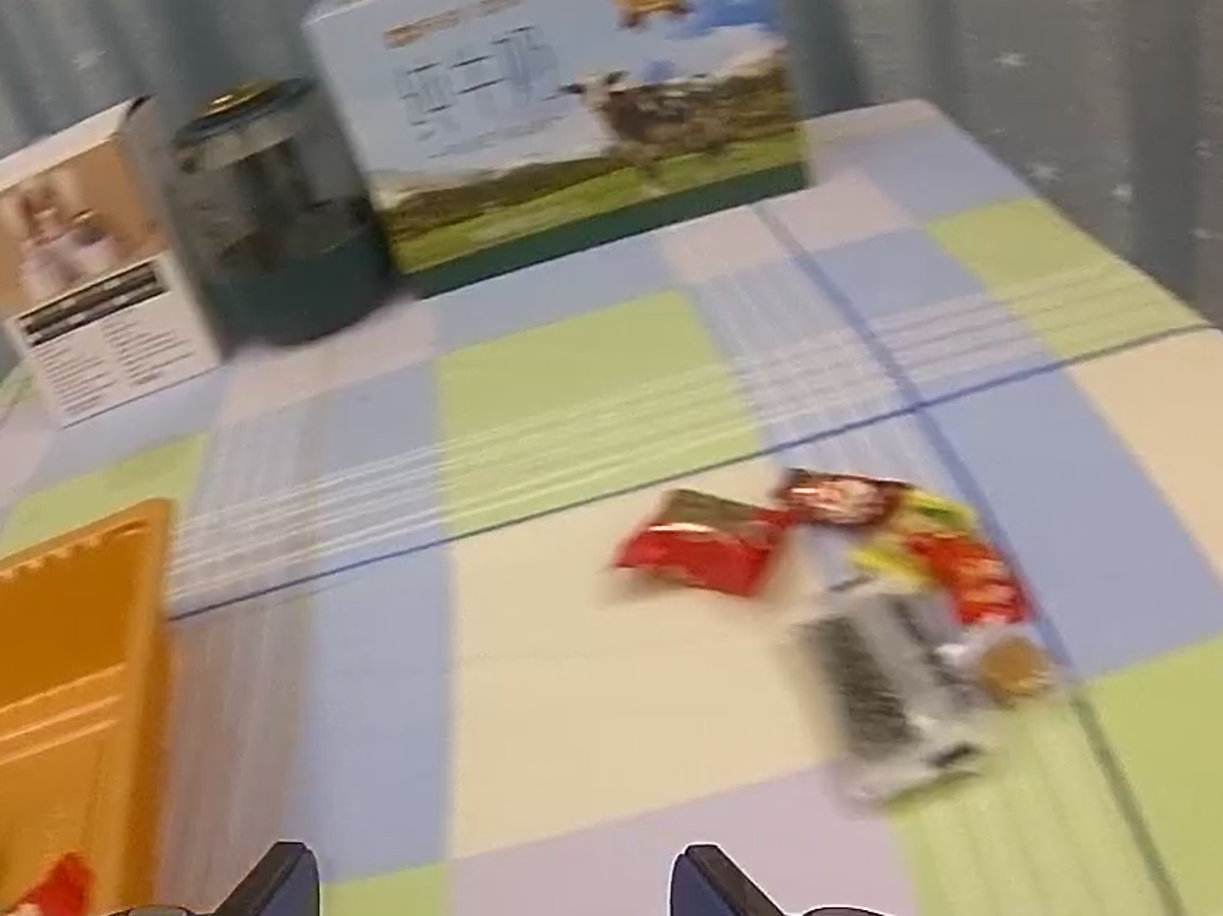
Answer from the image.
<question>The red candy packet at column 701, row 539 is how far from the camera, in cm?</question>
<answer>about 40.4 cm</answer>
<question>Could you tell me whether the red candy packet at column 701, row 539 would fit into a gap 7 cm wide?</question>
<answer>yes</answer>
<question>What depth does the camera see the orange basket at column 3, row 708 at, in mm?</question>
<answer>about 509 mm</answer>
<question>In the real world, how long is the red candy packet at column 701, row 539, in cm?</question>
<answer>about 5.3 cm</answer>
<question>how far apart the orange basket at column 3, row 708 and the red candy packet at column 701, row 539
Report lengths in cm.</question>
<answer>about 35.1 cm</answer>
